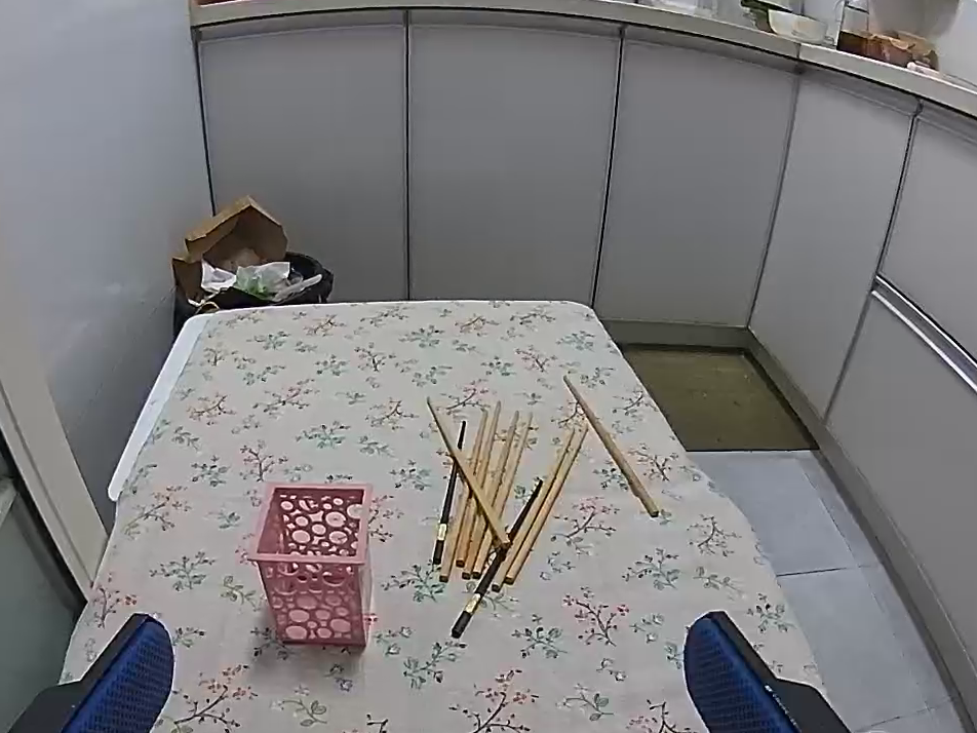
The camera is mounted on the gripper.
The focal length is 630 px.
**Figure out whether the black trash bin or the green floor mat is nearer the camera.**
In the depth comparison of the green floor mat and the black trash bin, the closer one is the black trash bin.

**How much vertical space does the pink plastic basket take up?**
The pink plastic basket rises 93 millimeters from the tabletop.

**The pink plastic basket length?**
Measured end to end, the pink plastic basket is approximately 121 millimeters.

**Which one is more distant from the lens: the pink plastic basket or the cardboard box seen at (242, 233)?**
Depth comparison of the pink plastic basket and the cardboard box seen at (242, 233): the farther is the cardboard box.

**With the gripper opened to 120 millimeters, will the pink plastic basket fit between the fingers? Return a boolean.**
True

